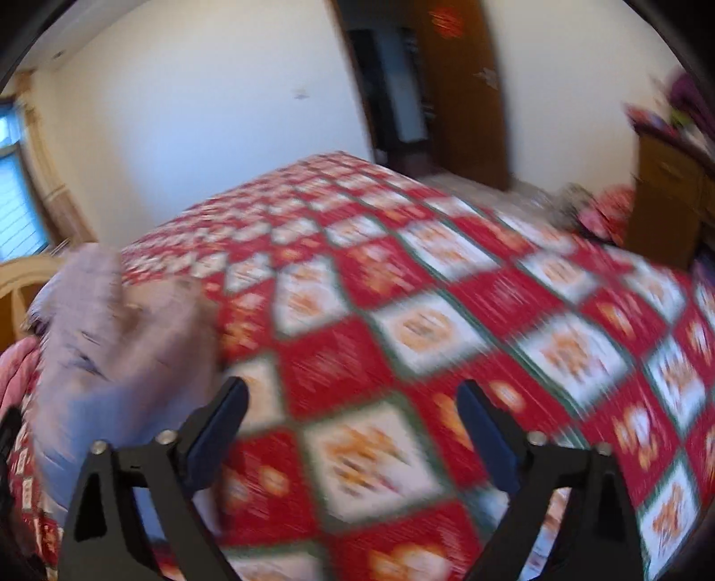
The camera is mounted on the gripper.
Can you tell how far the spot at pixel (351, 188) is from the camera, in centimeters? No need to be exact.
64 cm

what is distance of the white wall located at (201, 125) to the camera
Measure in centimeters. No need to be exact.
155 cm

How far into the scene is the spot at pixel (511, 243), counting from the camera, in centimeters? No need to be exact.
32 cm

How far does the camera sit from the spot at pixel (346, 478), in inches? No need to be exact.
7 in

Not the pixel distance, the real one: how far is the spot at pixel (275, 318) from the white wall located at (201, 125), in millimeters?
2133 mm

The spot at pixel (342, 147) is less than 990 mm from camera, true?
nope

